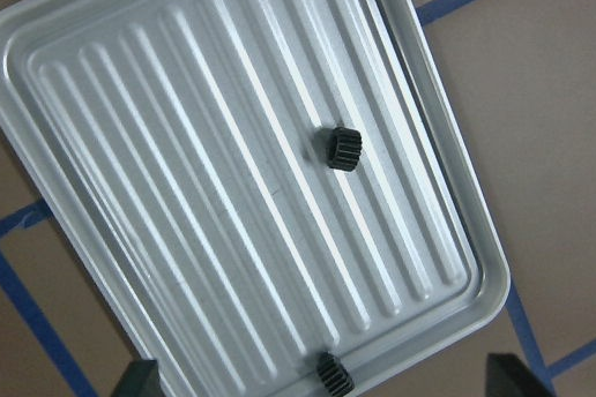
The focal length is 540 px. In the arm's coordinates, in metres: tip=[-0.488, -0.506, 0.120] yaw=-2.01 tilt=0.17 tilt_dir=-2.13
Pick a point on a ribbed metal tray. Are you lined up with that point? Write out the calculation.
Ribbed metal tray: at (168, 89)
Going straight down, the gripper lands at: (259, 250)
Error right in the picture ≈ -0.044 m
Error up in the picture ≈ 0.087 m
Picture right, in the arm's axes = (cos(yaw), sin(yaw)) = (cos(-2.01), sin(-2.01)) = (-0.425, -0.905)
Picture up, in the arm's axes = (-sin(yaw), cos(yaw)) = (0.905, -0.425)
Move = error right × picture right + error up × picture up = -0.044 × (-0.425, -0.905) + 0.087 × (0.905, -0.425) = (0.097, 0.003) m
Goal = tip + move = (-0.488, -0.506) + (0.097, 0.003) = (-0.391, -0.503) m
Distance to move = √(0.097² + 0.003²) = 0.097 m
Lined up (within 0.02 m)? 0.097 ≥ 0.02, so no
